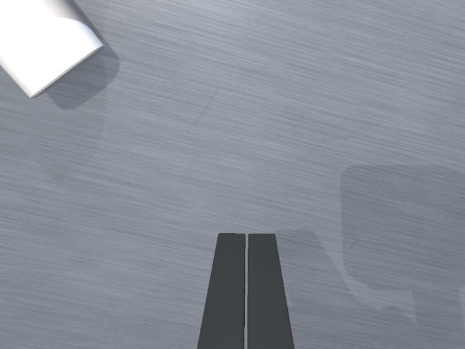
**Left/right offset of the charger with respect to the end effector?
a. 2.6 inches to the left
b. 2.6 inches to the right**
a

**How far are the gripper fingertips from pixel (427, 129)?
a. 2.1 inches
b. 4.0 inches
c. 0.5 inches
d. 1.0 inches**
b

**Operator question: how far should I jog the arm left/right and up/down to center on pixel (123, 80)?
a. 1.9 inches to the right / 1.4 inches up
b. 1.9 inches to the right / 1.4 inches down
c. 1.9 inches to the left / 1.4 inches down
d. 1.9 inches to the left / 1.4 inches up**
d

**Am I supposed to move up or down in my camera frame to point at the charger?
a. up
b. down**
a

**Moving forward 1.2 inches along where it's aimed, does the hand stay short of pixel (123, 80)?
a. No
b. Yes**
b

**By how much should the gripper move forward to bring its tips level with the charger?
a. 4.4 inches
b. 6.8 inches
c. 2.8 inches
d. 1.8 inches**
d

